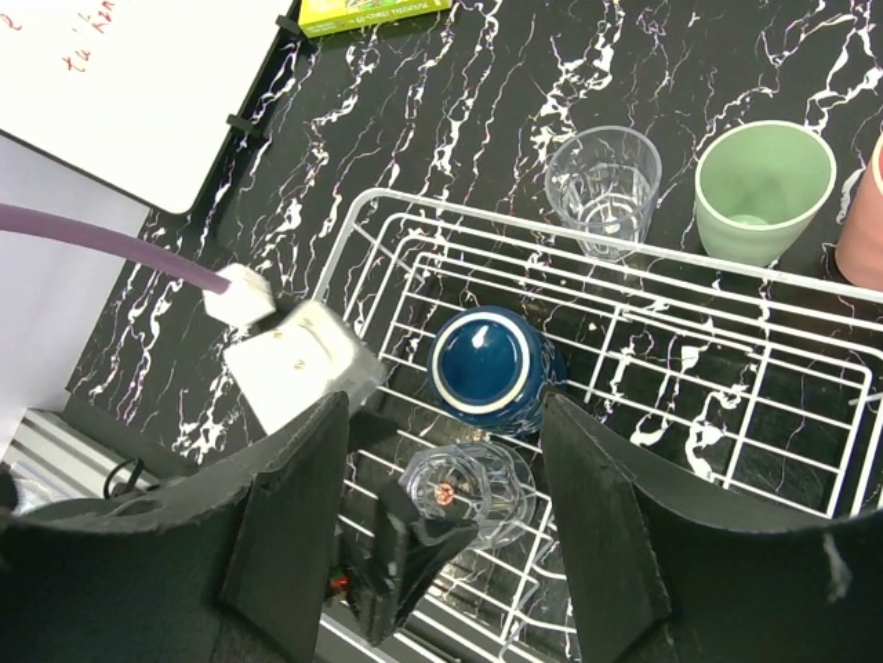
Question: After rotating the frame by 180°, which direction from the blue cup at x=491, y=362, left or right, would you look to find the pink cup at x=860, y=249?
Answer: left

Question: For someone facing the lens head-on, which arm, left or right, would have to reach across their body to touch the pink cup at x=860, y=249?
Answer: right

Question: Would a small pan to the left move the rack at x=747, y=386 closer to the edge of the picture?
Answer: yes

